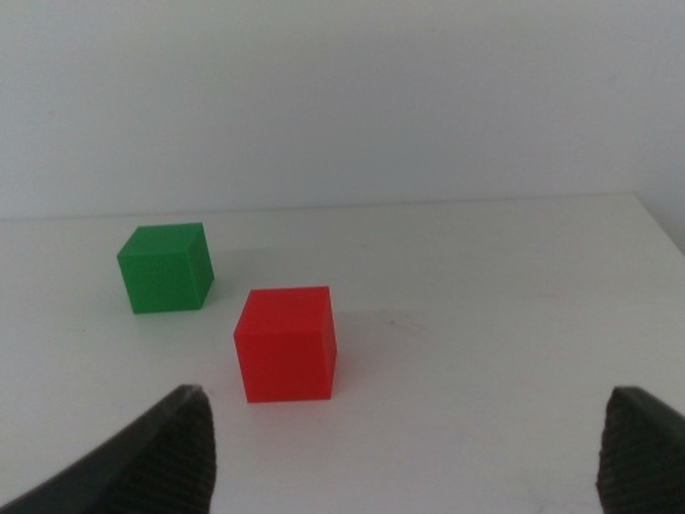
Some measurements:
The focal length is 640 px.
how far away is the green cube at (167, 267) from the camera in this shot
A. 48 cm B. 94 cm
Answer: A
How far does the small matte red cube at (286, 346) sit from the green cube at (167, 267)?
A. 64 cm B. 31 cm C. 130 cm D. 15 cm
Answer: D
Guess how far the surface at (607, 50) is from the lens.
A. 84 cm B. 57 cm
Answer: B
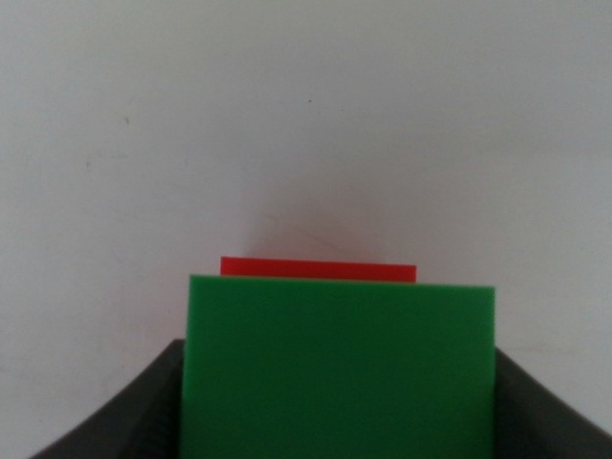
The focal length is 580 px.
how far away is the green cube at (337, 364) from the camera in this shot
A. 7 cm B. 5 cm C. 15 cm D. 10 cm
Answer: D
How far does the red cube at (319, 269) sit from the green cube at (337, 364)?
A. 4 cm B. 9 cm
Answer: B
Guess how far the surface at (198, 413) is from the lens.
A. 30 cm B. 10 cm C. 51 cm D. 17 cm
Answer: B
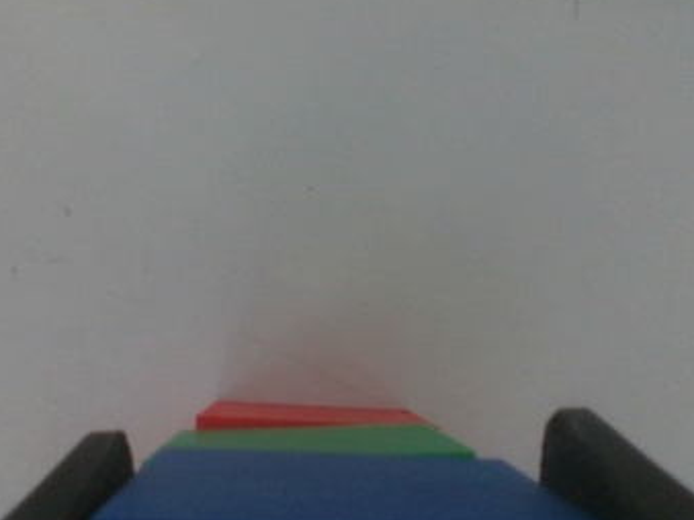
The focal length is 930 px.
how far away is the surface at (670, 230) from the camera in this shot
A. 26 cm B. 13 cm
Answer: A
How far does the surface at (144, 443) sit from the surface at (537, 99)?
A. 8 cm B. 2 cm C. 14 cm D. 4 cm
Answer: C
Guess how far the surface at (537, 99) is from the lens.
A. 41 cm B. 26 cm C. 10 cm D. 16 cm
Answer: B
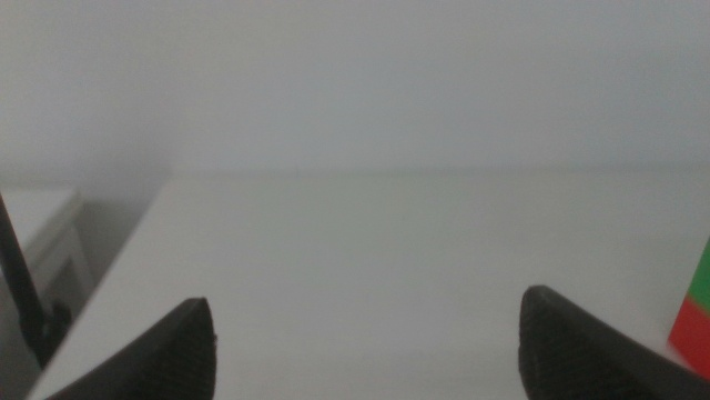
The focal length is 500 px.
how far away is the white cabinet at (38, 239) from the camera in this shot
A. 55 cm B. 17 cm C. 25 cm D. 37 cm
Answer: A
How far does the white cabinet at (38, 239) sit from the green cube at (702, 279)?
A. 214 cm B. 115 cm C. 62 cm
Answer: C
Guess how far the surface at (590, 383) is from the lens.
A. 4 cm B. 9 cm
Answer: B
